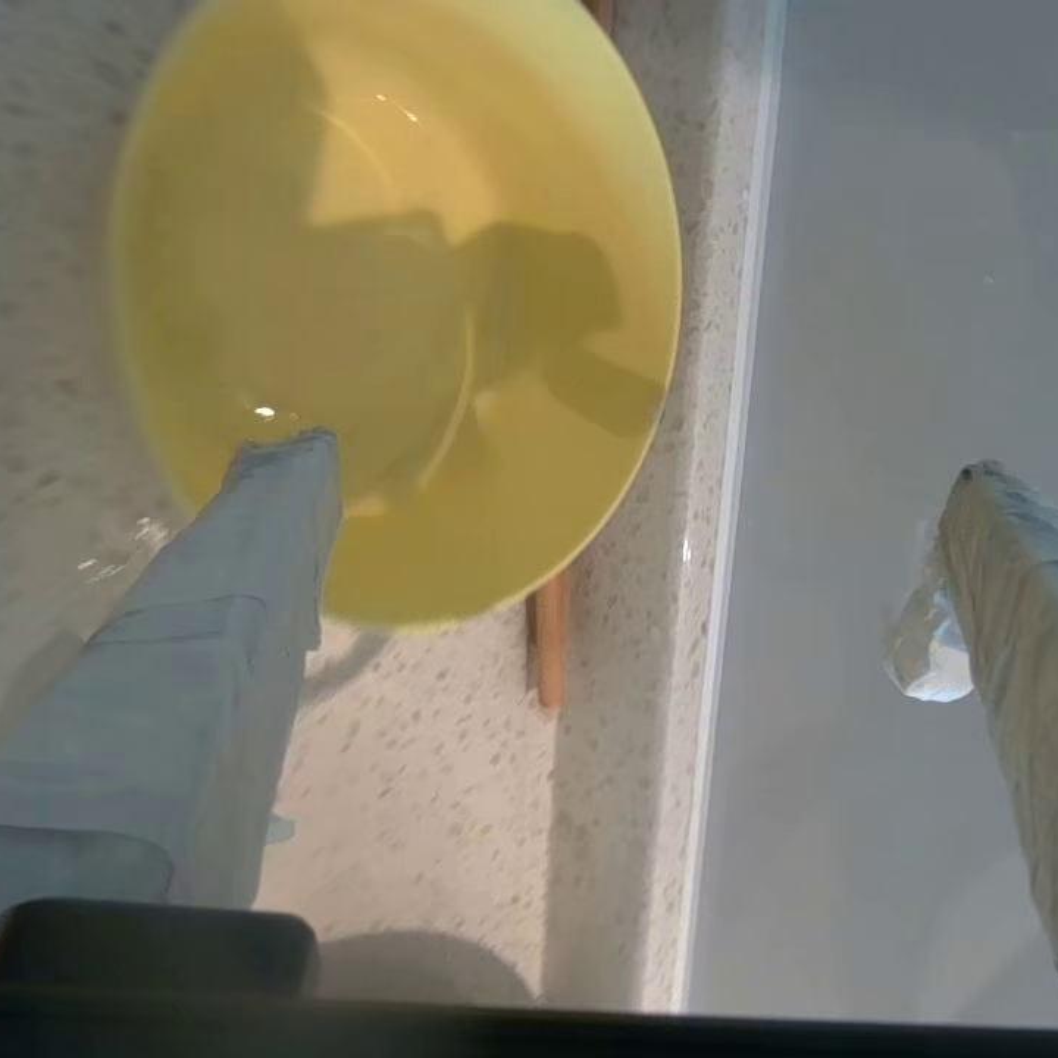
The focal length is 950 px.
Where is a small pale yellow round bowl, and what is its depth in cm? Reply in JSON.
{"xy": [394, 229], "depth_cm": 20.7}
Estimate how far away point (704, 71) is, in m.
0.24
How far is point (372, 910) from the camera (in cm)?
25.7
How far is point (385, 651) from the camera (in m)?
0.24
